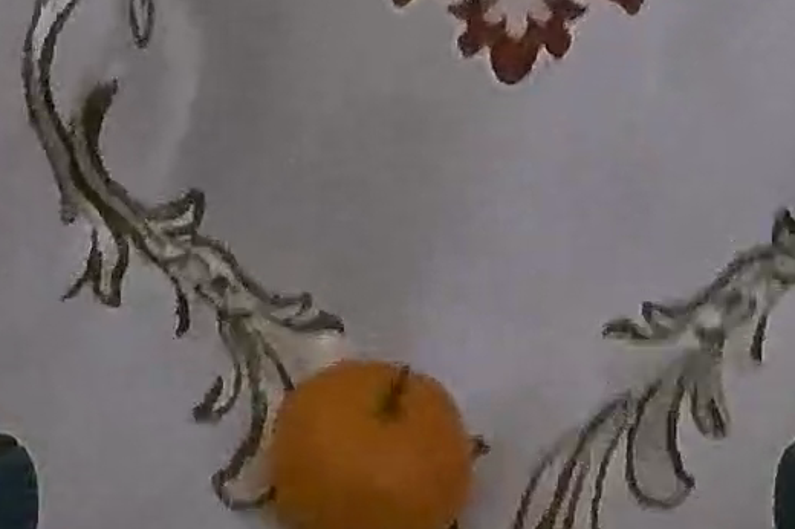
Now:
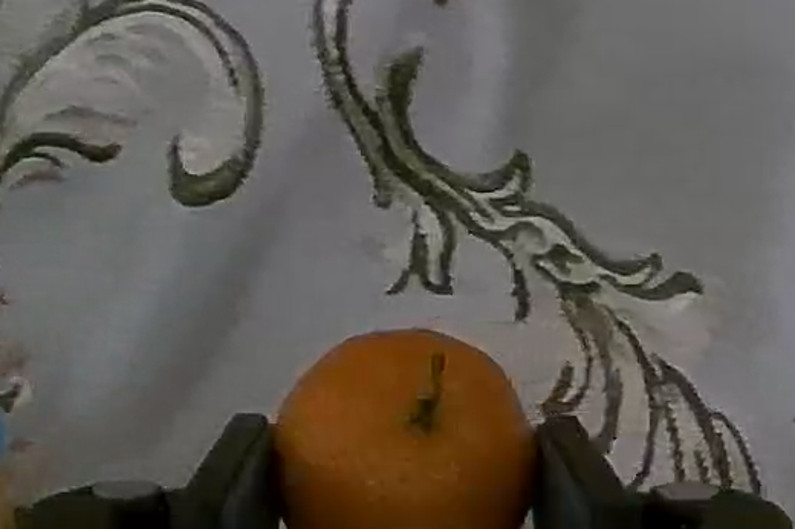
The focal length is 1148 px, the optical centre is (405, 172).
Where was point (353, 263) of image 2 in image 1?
[34, 267]
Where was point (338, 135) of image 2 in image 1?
[33, 150]
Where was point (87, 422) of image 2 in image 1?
out of view
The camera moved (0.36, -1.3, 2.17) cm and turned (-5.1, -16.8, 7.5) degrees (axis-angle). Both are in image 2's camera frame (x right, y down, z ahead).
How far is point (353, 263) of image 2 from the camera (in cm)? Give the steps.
Match in image 1: (34, 267)
Lens distortion: too large to triangulate
Depth by eye ≈ 22.0 cm
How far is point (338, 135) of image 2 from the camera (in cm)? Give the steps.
Match in image 1: (33, 150)
Lens distortion: too large to triangulate
Depth by eye ≈ 21.9 cm
